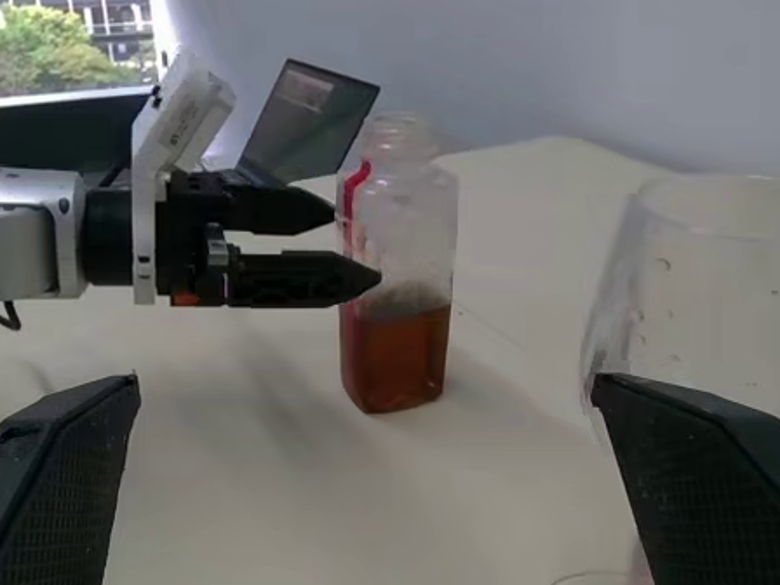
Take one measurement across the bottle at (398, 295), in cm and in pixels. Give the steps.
True size ≈ 15.5 cm
Endpoints: (398, 114), (398, 410)
Size in the image = 410 - 114 = 296 px
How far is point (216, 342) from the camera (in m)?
0.444
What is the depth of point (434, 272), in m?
0.353
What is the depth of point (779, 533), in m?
0.065
